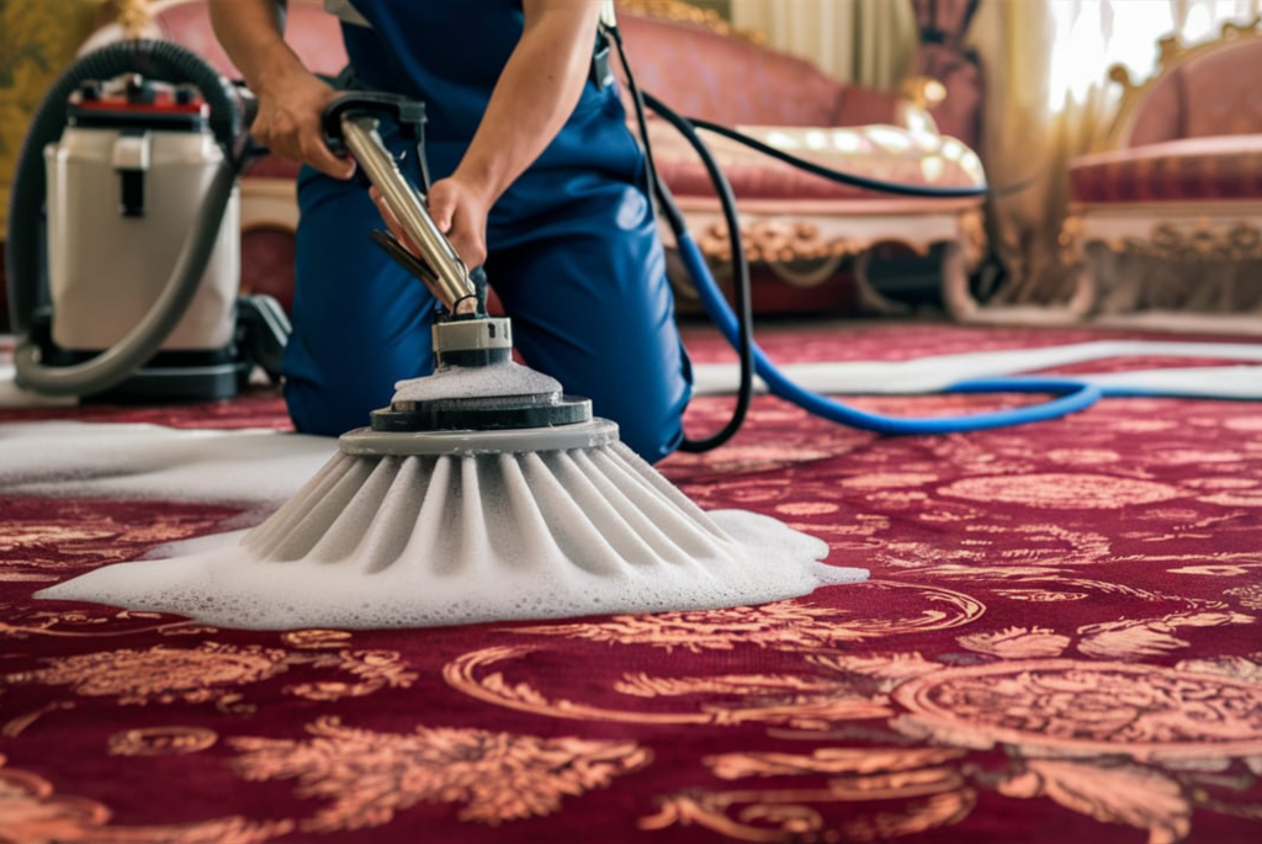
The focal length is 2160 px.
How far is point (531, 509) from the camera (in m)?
1.77
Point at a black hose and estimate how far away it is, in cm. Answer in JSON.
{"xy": [682, 231], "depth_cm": 256.3}
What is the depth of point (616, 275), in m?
2.46
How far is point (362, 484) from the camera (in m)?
1.81
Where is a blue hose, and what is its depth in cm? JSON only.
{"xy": [874, 420], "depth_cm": 272.6}
